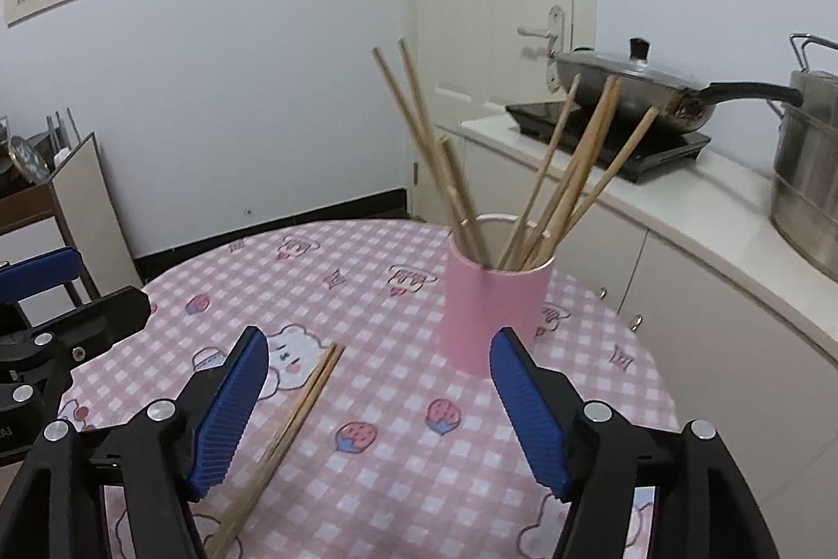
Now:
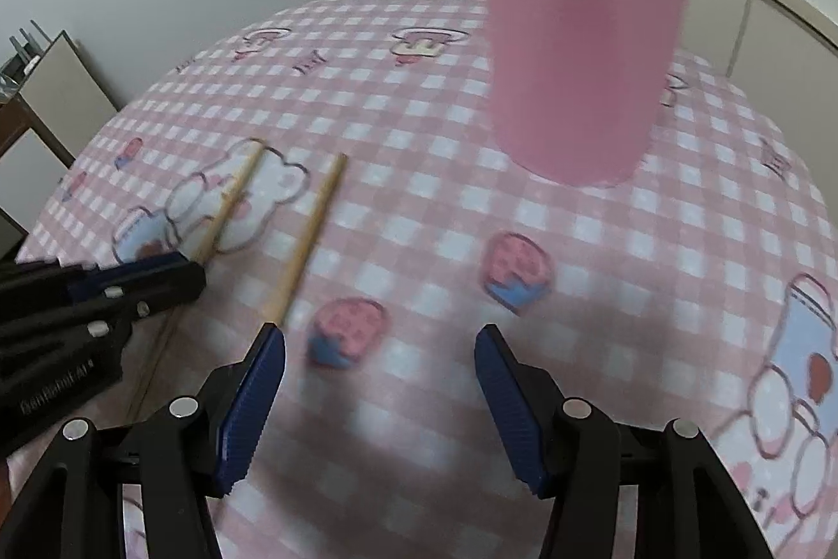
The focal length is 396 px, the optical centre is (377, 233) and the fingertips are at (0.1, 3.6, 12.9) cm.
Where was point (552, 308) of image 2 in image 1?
[459, 434]
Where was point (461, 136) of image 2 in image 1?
[423, 346]
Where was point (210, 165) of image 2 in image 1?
[269, 335]
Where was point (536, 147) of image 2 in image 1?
[461, 357]
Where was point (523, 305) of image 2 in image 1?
[444, 432]
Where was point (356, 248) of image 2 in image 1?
[363, 398]
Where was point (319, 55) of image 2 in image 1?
[341, 274]
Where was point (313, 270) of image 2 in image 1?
[337, 406]
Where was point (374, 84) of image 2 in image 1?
[376, 305]
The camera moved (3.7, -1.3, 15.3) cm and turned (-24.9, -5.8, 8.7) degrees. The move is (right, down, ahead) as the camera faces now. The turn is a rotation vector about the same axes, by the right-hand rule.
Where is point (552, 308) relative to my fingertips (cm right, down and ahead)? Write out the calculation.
Same point in image 1: (459, 434)
Lens distortion: too large to triangulate
Depth: about 12.7 cm
Right of the camera: about 6.1 cm
Down from the camera: about 2.6 cm
From the fingertips = (right, down, depth) - fingertips = (6.1, 2.6, 12.7) - (0.1, 3.6, 12.9) = (6.0, -1.0, -0.2) cm
Between the fingers? no
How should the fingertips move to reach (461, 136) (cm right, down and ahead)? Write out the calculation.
Same point in image 1: (423, 346)
Lens distortion: too large to triangulate
Depth: about 18.2 cm
Right of the camera: about 4.0 cm
Down from the camera: about -4.6 cm
From the fingertips = (right, down, depth) - fingertips = (4.0, -4.6, 18.2) - (0.1, 3.6, 12.9) = (3.9, -8.2, 5.3) cm
Between the fingers? no
